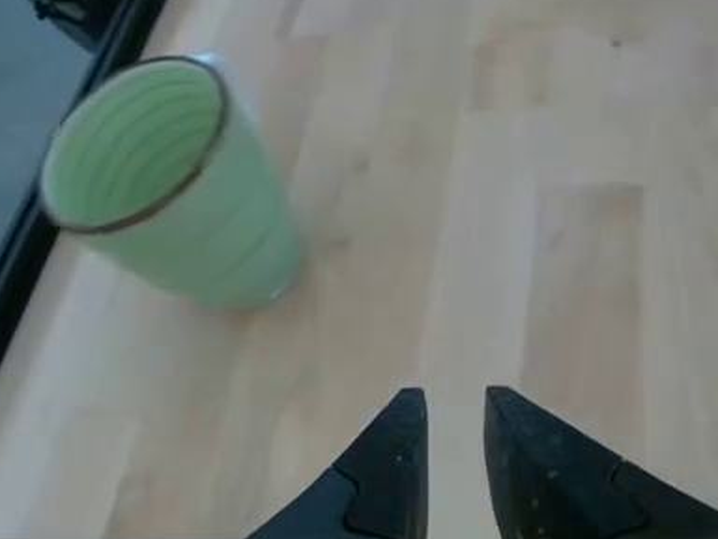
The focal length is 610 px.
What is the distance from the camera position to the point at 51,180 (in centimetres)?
25.8

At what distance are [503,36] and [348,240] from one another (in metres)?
0.153

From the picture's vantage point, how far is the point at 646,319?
0.247 m

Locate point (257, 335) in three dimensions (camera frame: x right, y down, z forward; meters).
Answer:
(-0.051, 0.034, 0.310)

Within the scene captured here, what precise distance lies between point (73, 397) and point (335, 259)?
0.161 meters

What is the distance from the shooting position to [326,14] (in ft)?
1.374

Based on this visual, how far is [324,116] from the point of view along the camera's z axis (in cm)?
37.1

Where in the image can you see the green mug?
(167, 182)

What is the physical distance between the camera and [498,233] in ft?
0.955

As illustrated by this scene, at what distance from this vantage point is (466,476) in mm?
241

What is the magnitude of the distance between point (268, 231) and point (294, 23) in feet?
0.704

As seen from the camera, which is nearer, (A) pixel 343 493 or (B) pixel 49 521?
(A) pixel 343 493

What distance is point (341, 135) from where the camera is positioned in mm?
359

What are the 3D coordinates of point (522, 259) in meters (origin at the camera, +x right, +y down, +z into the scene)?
(0.077, -0.005, 0.280)

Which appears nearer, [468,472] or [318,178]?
[468,472]

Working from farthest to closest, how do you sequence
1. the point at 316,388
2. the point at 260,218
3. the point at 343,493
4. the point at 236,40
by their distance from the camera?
the point at 236,40 → the point at 316,388 → the point at 260,218 → the point at 343,493

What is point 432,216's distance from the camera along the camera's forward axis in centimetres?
30.9

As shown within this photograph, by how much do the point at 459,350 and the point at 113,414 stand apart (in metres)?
0.183
